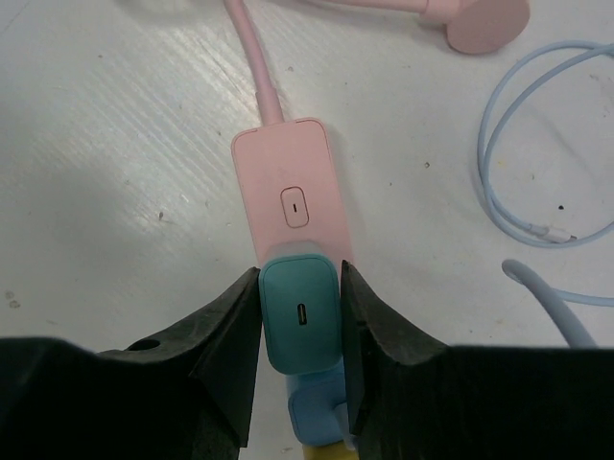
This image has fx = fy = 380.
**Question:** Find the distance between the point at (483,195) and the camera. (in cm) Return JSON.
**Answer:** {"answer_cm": 19.3}

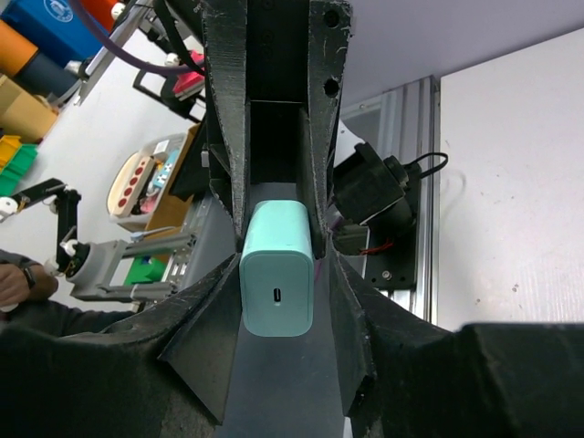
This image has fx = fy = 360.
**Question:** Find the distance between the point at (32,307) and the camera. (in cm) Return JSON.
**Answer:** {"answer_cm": 99.7}

